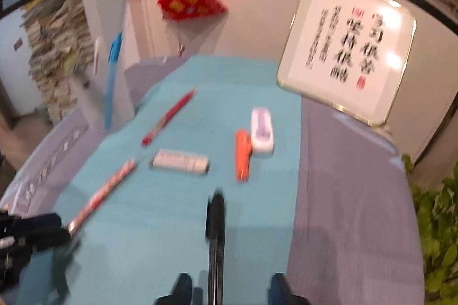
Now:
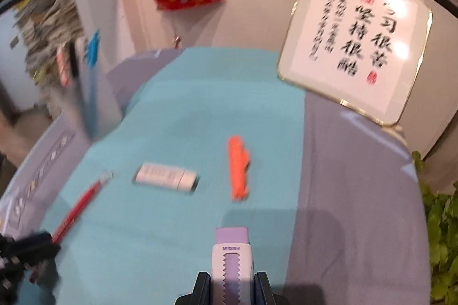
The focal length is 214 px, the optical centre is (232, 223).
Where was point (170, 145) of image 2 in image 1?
[182, 137]
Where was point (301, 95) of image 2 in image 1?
[298, 99]
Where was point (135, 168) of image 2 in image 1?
[152, 154]
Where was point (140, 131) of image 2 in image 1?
[153, 126]
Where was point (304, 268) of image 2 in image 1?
[306, 238]
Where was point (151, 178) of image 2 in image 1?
[168, 161]
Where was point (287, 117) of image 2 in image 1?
[286, 117]
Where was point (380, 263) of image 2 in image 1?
[374, 237]
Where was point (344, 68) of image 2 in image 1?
[336, 75]
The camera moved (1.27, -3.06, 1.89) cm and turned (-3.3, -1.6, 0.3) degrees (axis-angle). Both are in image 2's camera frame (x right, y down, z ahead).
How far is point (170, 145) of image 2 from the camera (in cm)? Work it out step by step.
Match in image 1: (182, 137)
Lens distortion: too large to triangulate
Depth by eye ≈ 20.6 cm
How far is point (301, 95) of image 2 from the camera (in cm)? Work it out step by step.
Match in image 1: (298, 99)
Lens distortion: too large to triangulate
Depth by eye ≈ 24.3 cm
